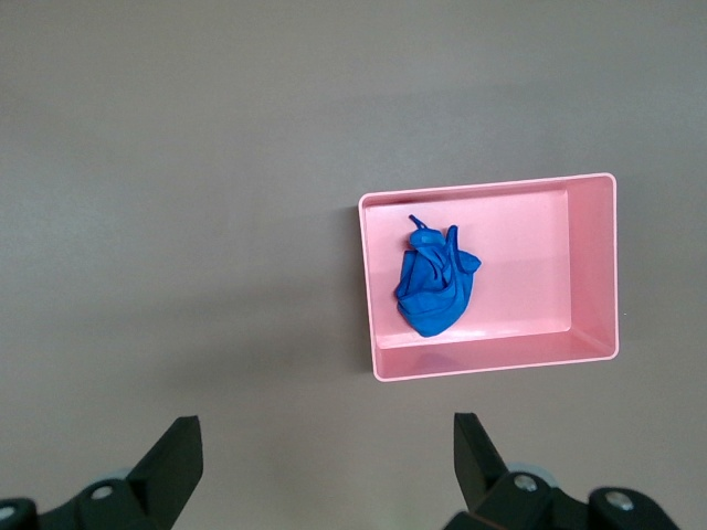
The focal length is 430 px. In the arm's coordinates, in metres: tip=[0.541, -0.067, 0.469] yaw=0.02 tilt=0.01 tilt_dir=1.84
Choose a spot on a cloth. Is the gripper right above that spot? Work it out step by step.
Cloth: at (433, 293)
Spot straight below the gripper: (346, 274)
Gap right in the picture ≈ 0.122 m
Gap up in the picture ≈ -0.024 m
Picture right, in the arm's axes = (cos(yaw), sin(yaw)) = (cos(0.02), sin(0.02)) = (1.000, 0.020)
Picture up, in the arm's axes = (-sin(yaw), cos(yaw)) = (-0.020, 1.000)
Move = gap right × picture right + gap up × picture up = 0.122 × (1.000, 0.020) + (-0.024) × (-0.020, 1.000) = (0.122, -0.022) m
New position = tip + move = (0.541, -0.067) + (0.122, -0.022) = (0.663, -0.089) m
Distance to move = √(0.122² + (-0.022)²) = 0.124 m
Lined up (within 0.02 m)? 0.124 ≥ 0.02, so no
